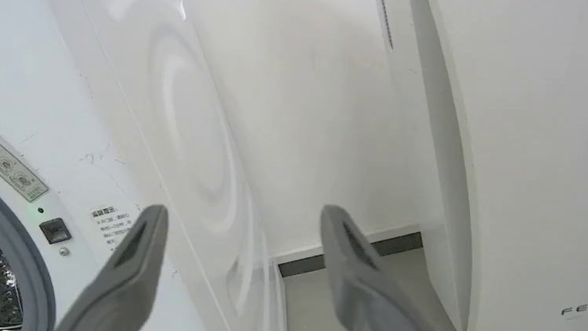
Okay, how far behind point 121,185 does point 501,44 sit? No need to be exact.
14 cm
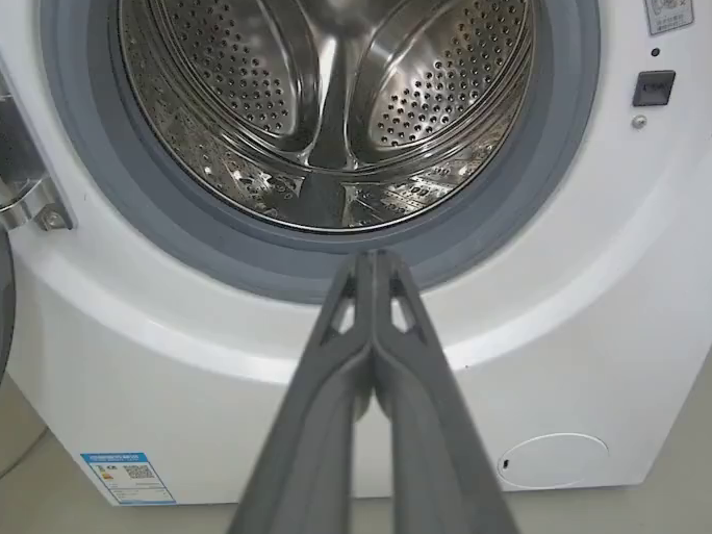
Okay, how far behind point 585,81 does point 310,224 sit? No need to be exact.
18 cm
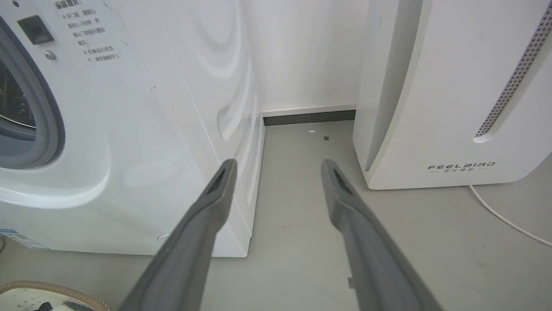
Okay, how far behind point 114,234 does point 264,47 sit? No need to be exact.
23 cm
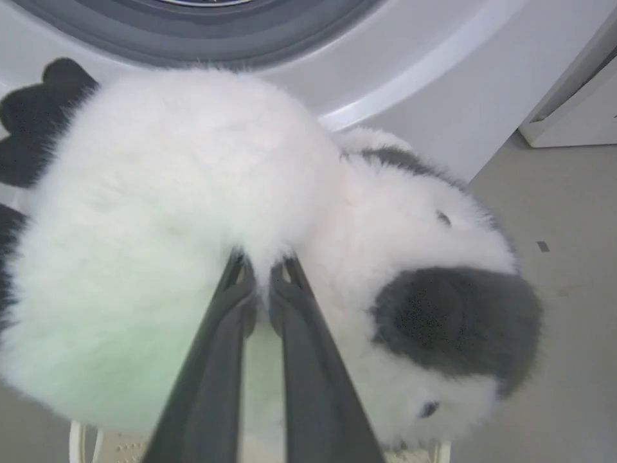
Okay, how far behind point 387,69 does point 561,436 sit? No need to be exact.
16 cm
